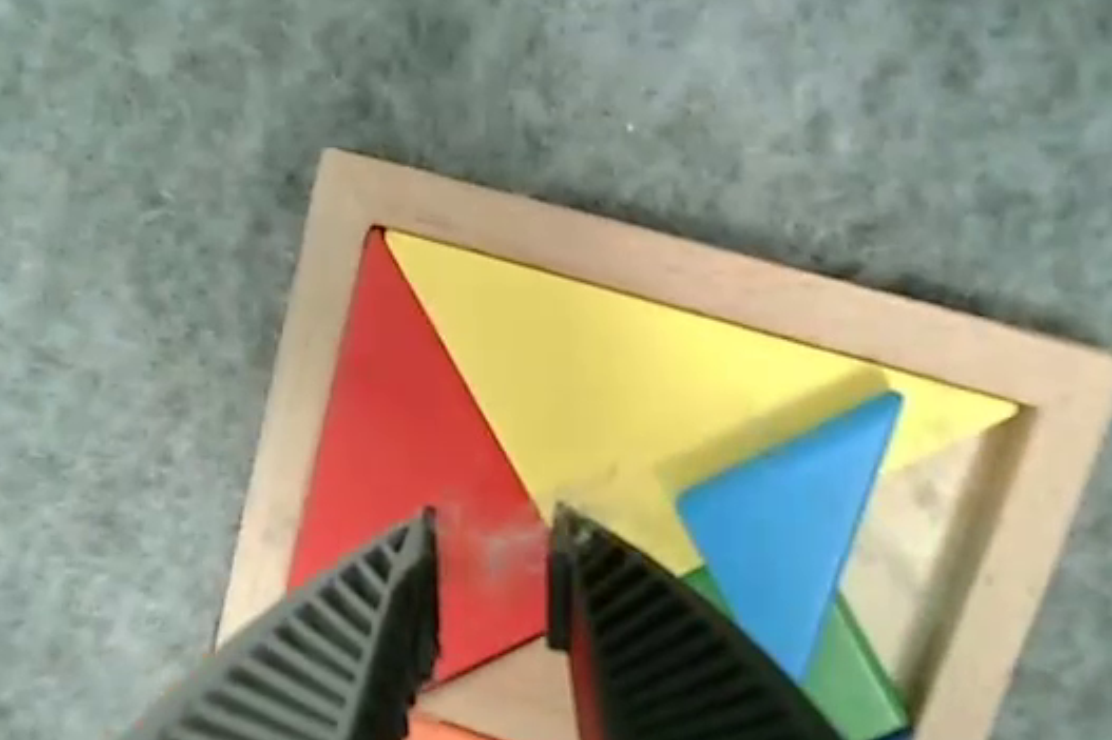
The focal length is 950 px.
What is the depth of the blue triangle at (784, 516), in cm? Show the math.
Physical span ≈ 2.4 cm
Edges: (695, 485), (850, 539)
Apparent span = √((850 − 695)² + (539 − 485)²) = 164 px
Distance = focal length × physical span / apparent span = 950 × 2.4 / 164 = 13.9 cm
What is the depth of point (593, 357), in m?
0.14
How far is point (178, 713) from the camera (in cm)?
8.8
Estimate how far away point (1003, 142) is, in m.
0.13
